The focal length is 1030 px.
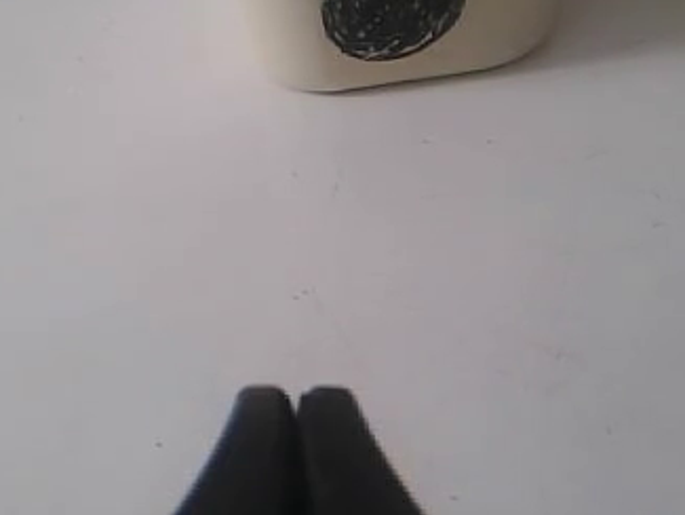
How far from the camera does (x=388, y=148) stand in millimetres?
470

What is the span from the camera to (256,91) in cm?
52.7

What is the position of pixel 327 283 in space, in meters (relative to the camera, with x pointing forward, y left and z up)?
(0.399, 0.006, -0.010)

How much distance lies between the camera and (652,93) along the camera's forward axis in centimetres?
48.0

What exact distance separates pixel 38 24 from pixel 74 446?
0.361 metres

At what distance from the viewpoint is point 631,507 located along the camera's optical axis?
1.008 feet

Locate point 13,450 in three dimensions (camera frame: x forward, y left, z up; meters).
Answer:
(0.349, 0.110, -0.064)

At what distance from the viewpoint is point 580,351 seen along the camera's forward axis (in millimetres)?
358

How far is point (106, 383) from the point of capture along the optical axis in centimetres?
37.0

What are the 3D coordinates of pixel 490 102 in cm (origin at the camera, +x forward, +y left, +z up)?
(49.0, -6.9, 7.3)

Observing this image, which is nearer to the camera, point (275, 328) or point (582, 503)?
point (582, 503)

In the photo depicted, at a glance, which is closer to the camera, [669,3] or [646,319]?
[646,319]

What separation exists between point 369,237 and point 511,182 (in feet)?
0.219

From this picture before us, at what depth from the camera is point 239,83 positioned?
53.5 centimetres

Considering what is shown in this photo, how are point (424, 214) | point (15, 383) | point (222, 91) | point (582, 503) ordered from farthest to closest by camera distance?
point (222, 91)
point (424, 214)
point (15, 383)
point (582, 503)

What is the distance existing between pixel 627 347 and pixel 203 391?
0.473ft

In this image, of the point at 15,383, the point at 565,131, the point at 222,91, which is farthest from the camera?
the point at 222,91

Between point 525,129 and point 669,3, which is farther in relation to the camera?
point 669,3

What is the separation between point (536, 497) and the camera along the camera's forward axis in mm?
313

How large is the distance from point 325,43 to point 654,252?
181 millimetres

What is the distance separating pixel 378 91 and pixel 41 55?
0.213m

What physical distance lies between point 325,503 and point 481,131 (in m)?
0.394

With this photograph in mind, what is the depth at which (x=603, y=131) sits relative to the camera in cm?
46.0
